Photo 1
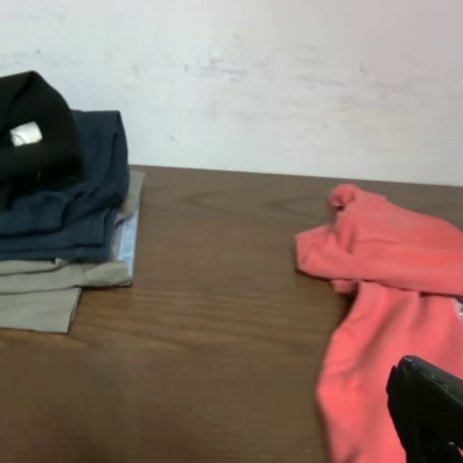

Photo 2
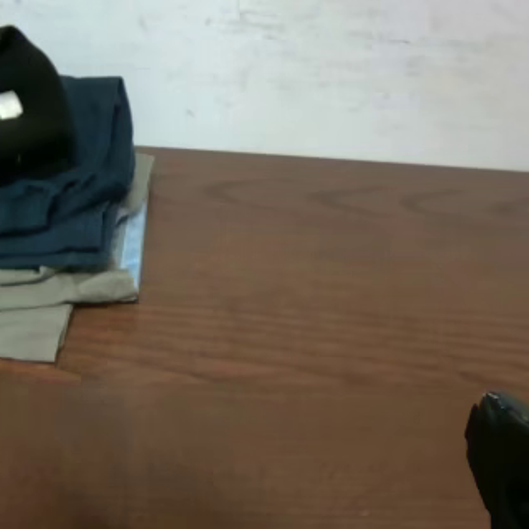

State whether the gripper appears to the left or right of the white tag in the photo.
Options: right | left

right

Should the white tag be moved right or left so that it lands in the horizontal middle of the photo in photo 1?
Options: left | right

right

